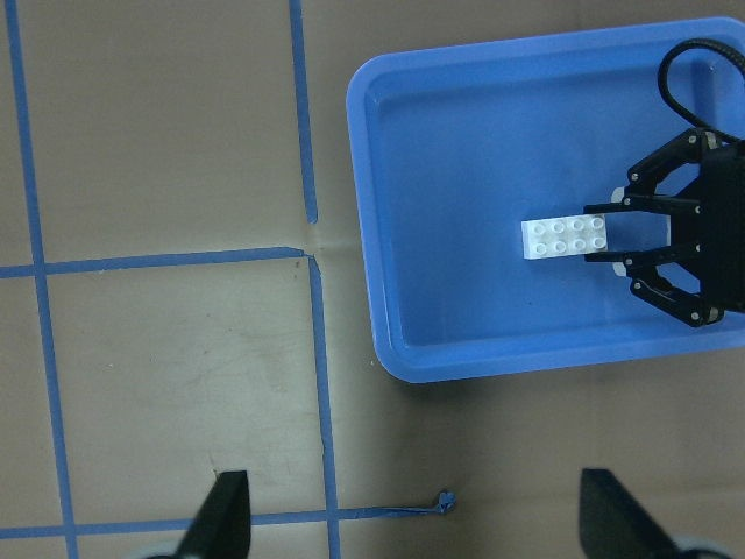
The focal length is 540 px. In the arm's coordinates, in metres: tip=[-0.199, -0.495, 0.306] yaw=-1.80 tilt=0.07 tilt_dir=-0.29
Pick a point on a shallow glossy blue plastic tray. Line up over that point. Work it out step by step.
Shallow glossy blue plastic tray: at (480, 139)
Where the gripper would land: (392, 337)
Error right in the image ≈ 0.079 m
Error up in the image ≈ 0.165 m
Image right, in the arm's axes = (cos(yaw), sin(yaw)) = (cos(-1.80), sin(-1.80)) = (-0.227, -0.974)
Image up, in the arm's axes = (-sin(yaw), cos(yaw)) = (0.974, -0.227)
Move = error right × image right + error up × image up = 0.079 × (-0.227, -0.974) + 0.165 × (0.974, -0.227) = (0.143, -0.114) m
Goal = tip + move = (-0.199, -0.495) + (0.143, -0.114) = (-0.056, -0.609) m
Length of the move = √(0.143² + (-0.114)²) = 0.183 m
Lined up before the move (within 0.02 m)? 0.183 ≥ 0.02, so no
